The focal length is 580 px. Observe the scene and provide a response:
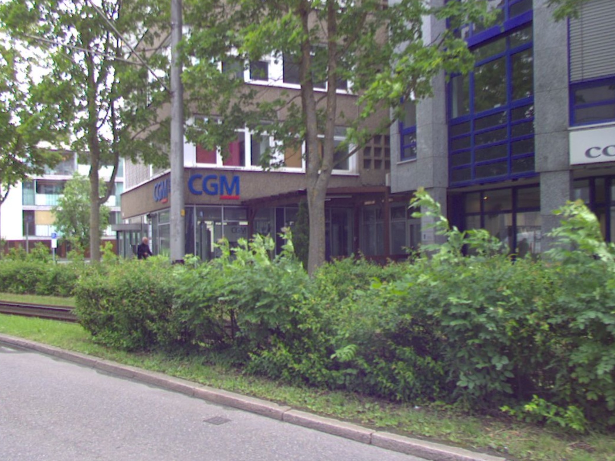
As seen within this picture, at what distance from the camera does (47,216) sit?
50180 mm

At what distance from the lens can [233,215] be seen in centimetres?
2247

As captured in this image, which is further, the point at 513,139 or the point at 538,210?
the point at 538,210

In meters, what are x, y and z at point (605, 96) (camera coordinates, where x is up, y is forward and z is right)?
(2.84, 13.56, 6.44)

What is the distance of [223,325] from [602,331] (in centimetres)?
391

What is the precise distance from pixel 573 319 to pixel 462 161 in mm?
12779

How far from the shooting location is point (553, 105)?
1401 cm

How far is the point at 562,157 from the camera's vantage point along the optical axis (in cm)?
1390

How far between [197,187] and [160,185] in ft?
9.55

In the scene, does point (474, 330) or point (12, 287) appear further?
point (12, 287)

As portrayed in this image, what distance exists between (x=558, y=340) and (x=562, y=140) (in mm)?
10310

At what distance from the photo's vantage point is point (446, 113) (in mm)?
17527

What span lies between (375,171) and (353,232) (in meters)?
2.89

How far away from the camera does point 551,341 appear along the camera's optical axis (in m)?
4.95

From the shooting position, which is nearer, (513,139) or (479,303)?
(479,303)

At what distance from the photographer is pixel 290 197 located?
62.2 ft

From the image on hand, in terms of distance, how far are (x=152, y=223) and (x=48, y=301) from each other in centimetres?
876

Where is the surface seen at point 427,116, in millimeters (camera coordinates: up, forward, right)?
(3197, 17454, 3401)

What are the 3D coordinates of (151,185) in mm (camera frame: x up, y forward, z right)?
(1905, 25008, -6818)

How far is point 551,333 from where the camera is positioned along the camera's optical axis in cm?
471

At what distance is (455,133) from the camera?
681 inches

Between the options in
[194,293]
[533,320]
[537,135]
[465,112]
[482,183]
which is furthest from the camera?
[465,112]

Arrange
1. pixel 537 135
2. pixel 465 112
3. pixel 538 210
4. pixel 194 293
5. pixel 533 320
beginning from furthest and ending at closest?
pixel 465 112 > pixel 538 210 > pixel 537 135 > pixel 194 293 > pixel 533 320
